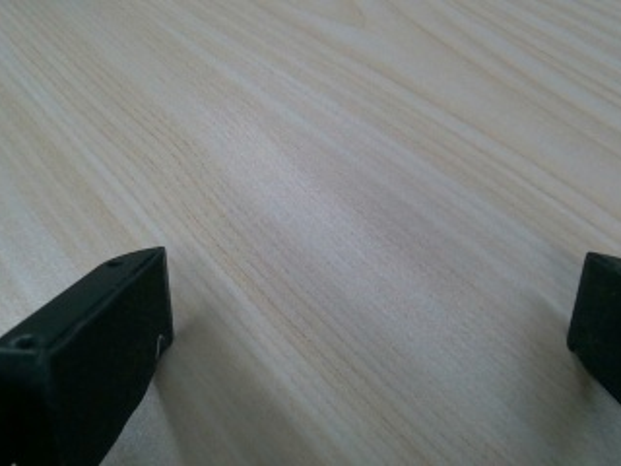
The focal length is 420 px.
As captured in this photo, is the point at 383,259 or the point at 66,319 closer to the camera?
the point at 66,319

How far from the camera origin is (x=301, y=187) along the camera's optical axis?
0.116m

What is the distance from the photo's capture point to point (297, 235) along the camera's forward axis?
109 mm

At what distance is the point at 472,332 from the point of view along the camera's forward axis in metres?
0.096

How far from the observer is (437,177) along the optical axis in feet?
0.380

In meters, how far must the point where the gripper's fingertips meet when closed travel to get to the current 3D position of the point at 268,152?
0.040

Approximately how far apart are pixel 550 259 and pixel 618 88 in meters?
0.069

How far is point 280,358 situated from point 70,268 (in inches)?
2.29

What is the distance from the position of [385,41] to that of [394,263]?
0.268 feet

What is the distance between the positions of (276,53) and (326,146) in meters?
0.043

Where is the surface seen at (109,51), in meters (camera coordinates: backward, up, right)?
(-0.145, 0.061, -0.068)

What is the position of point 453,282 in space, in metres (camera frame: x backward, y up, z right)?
(-0.102, -0.012, 0.035)

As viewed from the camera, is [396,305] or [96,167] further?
[96,167]

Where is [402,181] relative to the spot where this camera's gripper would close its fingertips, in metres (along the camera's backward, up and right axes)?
(-0.004, 0.021, 0.012)

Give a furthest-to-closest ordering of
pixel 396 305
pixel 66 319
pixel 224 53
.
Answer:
pixel 224 53 > pixel 396 305 > pixel 66 319

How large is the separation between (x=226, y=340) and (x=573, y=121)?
0.117 meters

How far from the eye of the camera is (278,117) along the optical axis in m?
0.128

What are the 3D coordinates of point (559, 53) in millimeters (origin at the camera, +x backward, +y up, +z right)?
(-137, 60, 84)

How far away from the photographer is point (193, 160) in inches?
4.80

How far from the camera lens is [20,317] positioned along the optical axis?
10.2cm

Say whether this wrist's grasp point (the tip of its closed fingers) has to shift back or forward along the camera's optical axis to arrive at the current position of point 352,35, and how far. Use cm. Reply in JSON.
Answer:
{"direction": "forward", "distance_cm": 3.2}

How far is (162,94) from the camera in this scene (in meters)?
0.134

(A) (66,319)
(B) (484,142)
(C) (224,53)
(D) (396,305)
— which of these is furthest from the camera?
(C) (224,53)

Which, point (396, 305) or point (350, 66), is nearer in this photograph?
point (396, 305)

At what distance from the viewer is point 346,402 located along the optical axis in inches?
3.55

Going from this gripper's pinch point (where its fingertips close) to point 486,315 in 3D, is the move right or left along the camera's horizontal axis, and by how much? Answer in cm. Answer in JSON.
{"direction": "right", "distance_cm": 2.8}

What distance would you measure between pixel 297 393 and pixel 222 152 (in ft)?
0.228
